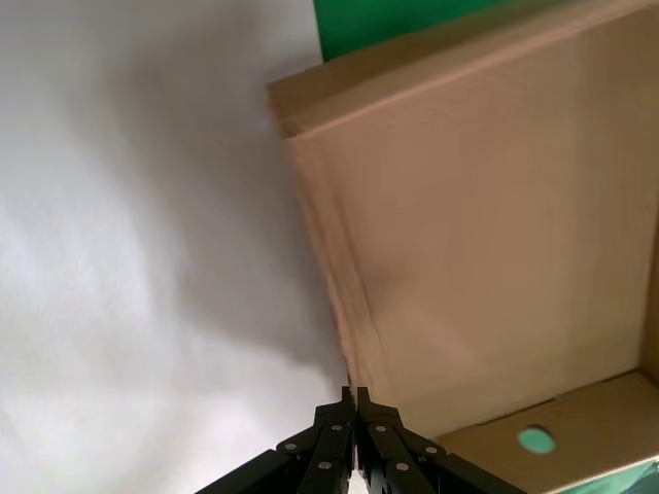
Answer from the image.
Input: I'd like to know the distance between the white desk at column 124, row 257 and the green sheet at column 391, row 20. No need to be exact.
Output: Between the white desk at column 124, row 257 and the green sheet at column 391, row 20, the distance is 16 centimeters.
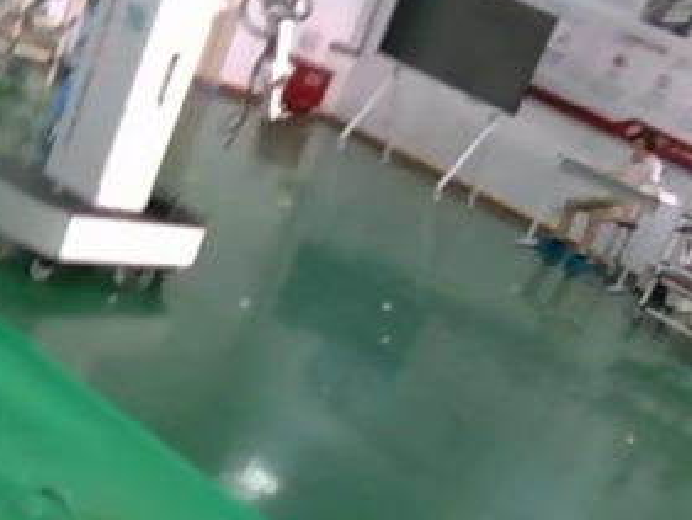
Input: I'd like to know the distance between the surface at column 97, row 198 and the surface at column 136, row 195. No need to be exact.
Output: Between the surface at column 97, row 198 and the surface at column 136, row 195, the distance is 15 centimeters.
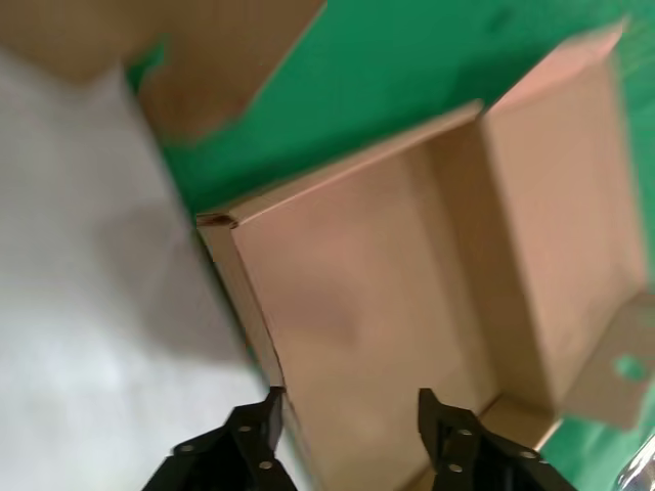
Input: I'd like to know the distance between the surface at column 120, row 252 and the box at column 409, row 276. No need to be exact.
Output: Between the surface at column 120, row 252 and the box at column 409, row 276, the distance is 18 centimeters.
